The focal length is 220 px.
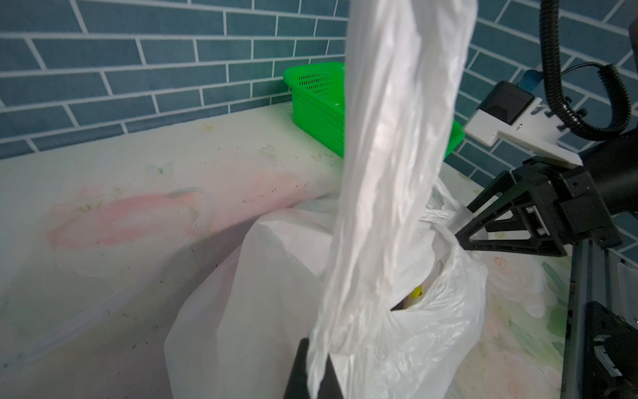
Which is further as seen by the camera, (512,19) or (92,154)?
(512,19)

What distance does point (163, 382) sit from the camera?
210 millimetres

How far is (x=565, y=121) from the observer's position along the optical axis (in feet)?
0.534

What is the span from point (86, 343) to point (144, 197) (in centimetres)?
18.8

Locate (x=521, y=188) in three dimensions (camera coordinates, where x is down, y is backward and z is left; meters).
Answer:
(-0.024, -0.192, -0.182)

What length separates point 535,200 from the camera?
0.182 m

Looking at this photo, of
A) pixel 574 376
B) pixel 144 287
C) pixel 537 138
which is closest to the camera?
pixel 537 138

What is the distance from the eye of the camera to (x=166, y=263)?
0.918ft

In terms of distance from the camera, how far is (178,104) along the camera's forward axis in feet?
1.510

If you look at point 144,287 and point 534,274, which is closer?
point 144,287

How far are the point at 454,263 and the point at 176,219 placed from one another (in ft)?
1.139

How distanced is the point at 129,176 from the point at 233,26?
0.333 metres

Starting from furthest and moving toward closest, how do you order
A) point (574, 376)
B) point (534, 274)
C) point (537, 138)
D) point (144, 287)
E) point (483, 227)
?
1. point (534, 274)
2. point (574, 376)
3. point (144, 287)
4. point (483, 227)
5. point (537, 138)

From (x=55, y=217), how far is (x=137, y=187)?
94mm

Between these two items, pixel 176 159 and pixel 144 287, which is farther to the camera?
pixel 176 159

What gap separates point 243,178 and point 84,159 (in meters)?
0.242

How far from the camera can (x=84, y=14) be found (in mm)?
308

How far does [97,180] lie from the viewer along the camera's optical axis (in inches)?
13.18

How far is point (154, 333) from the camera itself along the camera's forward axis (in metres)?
0.233

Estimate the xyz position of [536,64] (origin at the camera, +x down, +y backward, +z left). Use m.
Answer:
(-0.295, -0.461, -0.465)

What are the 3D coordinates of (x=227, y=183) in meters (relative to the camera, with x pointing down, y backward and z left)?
(-0.055, -0.384, 0.143)

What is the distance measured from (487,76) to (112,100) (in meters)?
0.774

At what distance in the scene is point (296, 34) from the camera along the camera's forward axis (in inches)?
21.66
